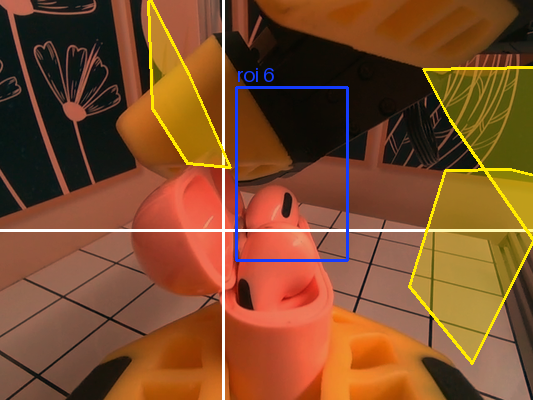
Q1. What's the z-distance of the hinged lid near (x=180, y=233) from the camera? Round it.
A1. 5 centimetres

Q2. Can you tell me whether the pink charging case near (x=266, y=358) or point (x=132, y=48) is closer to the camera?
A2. The pink charging case near (x=266, y=358)

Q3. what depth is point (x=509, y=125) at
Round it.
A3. 63 centimetres

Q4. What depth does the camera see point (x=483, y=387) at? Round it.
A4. 36 centimetres

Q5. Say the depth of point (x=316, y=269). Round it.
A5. 7 centimetres

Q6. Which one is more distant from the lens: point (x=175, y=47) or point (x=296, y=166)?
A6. Point (x=175, y=47)

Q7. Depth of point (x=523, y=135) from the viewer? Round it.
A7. 63 centimetres

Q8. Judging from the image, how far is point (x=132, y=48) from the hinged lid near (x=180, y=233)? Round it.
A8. 71 centimetres

